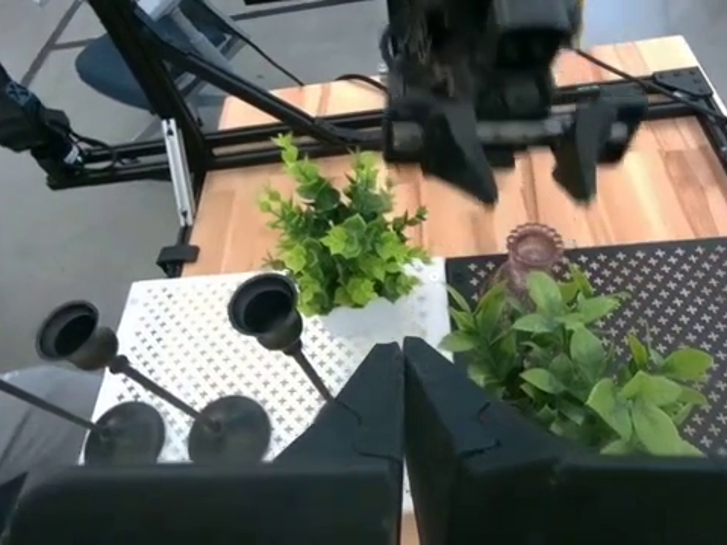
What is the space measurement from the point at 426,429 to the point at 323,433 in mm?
23

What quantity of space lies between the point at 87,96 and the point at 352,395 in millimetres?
2920

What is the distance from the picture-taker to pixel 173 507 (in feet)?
0.114

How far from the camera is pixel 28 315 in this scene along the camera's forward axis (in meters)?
1.723

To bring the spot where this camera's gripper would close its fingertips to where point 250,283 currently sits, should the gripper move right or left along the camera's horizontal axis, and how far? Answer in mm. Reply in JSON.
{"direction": "left", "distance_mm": 61}

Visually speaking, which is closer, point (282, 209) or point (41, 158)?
point (282, 209)

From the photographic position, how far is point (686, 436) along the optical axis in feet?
1.150

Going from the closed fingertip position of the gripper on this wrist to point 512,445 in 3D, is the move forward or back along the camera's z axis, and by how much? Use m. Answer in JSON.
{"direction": "back", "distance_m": 0.048}

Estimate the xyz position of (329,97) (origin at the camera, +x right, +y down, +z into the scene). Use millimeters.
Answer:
(-58, -295, 829)

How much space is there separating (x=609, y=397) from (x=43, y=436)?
790 mm

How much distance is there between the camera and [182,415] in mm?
417

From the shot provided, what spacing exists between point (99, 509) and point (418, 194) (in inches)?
26.30

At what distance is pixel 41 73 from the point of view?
266.8 cm

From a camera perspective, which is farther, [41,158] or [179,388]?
[41,158]

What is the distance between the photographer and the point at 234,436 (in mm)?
385

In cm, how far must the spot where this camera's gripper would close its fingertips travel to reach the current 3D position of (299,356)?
15.7

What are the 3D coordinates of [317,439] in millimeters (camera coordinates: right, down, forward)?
(-6, 21, 62)

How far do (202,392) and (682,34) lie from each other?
2.458 meters

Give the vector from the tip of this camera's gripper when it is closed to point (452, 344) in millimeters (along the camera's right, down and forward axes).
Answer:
(42, 22, 174)

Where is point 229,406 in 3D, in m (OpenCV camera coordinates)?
(-0.111, 0.111, 0.404)

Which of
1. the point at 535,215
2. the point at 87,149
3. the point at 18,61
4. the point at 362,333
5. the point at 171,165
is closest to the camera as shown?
the point at 362,333

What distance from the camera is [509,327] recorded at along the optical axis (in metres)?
0.273

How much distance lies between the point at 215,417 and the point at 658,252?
402 mm

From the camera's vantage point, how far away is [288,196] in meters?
0.728

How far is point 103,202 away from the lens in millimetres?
1991

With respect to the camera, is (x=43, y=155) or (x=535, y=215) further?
(x=43, y=155)

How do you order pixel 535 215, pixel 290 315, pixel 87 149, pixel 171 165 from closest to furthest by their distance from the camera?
1. pixel 290 315
2. pixel 535 215
3. pixel 171 165
4. pixel 87 149
